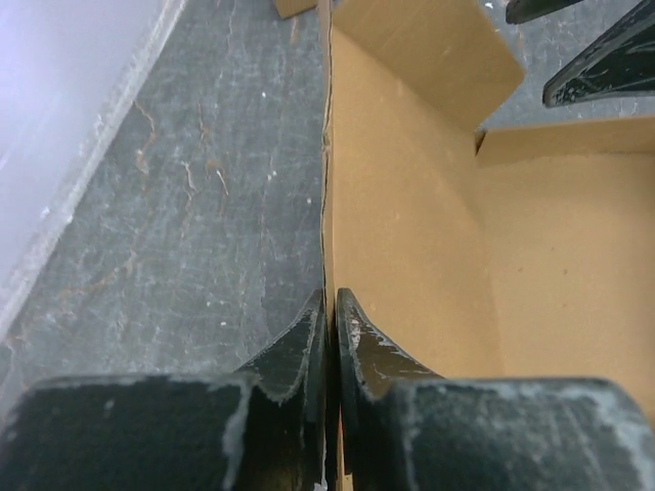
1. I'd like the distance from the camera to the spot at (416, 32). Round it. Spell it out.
twenty-two centimetres
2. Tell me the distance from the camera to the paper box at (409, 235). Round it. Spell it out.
twenty-three centimetres
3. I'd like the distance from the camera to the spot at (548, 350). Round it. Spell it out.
thirty-two centimetres
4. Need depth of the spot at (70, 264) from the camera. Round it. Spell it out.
forty-four centimetres
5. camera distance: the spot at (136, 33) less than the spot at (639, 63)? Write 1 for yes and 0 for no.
0
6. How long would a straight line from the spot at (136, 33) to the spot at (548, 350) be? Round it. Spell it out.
fifty-seven centimetres
